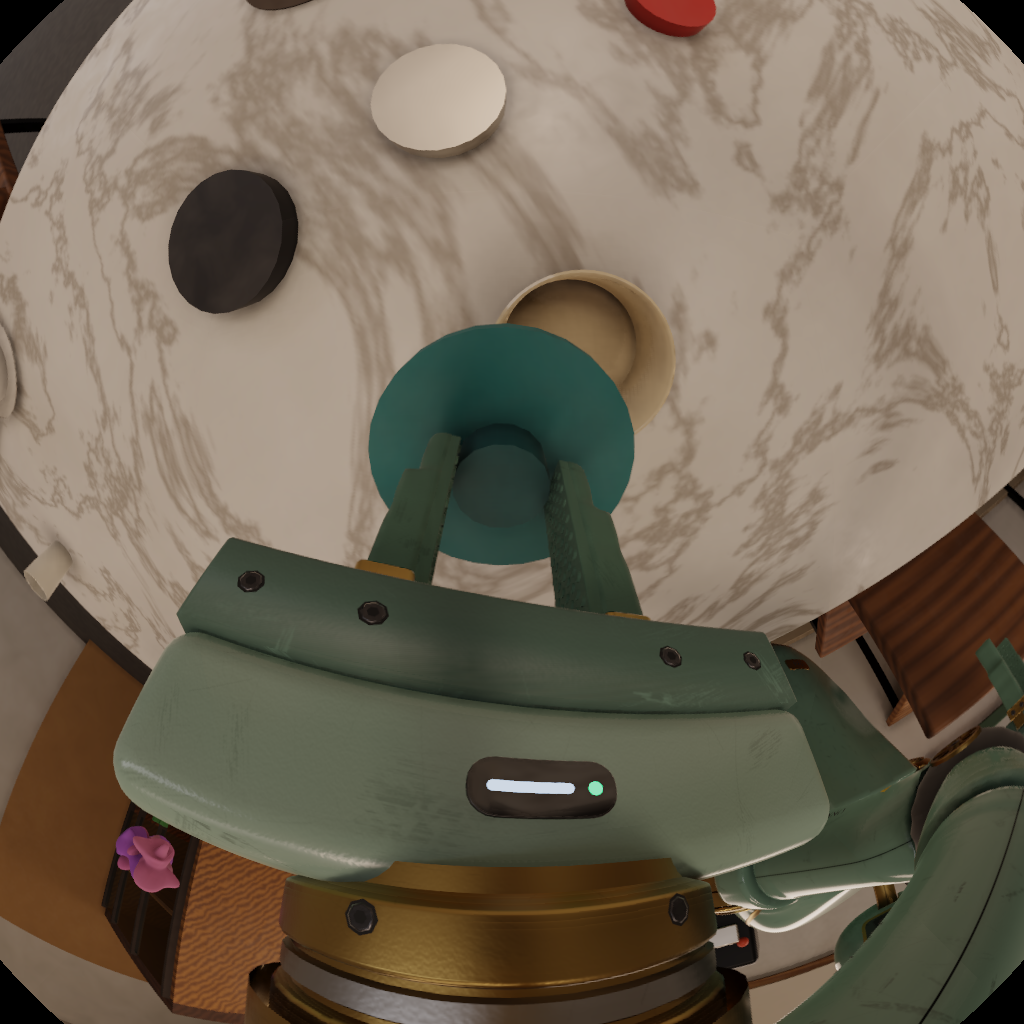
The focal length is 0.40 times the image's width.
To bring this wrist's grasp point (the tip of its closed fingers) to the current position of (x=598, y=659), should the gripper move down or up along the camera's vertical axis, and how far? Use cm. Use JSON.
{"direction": "down", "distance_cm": 3.9}

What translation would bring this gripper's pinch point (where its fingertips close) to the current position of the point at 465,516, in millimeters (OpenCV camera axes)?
(-17, 17, 27)

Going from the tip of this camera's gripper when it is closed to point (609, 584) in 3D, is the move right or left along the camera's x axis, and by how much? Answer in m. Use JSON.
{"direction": "right", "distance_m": 0.027}

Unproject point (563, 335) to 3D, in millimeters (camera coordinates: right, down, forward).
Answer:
(32, -109, 236)

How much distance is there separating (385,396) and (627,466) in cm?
10.1

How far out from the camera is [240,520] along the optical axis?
12.90 inches

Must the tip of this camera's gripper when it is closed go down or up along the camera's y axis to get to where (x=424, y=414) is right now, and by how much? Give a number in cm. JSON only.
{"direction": "up", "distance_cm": 2.2}

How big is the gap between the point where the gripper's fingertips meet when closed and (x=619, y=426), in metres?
0.049

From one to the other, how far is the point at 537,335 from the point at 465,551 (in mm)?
103

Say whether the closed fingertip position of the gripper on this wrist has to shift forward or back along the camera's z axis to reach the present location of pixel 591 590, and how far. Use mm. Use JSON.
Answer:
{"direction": "back", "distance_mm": 57}

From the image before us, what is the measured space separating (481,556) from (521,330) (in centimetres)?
10.4

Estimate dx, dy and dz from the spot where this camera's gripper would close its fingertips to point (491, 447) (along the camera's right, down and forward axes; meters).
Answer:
(-0.004, -0.007, -0.013)

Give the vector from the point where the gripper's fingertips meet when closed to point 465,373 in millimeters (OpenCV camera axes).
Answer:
(-14, -35, -9)

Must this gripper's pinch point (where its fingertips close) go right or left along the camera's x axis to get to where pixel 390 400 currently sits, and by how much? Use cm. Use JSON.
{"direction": "left", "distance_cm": 4.3}

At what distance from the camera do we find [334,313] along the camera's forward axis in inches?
9.10

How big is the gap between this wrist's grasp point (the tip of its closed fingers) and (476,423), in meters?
0.021

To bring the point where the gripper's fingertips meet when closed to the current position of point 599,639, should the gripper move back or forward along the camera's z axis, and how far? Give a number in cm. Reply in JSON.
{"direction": "back", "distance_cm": 8.7}

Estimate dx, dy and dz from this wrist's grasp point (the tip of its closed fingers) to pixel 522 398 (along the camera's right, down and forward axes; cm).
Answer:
(0.7, -2.7, -0.3)

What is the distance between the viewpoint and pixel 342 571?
0.062 meters

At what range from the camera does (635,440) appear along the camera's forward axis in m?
0.288
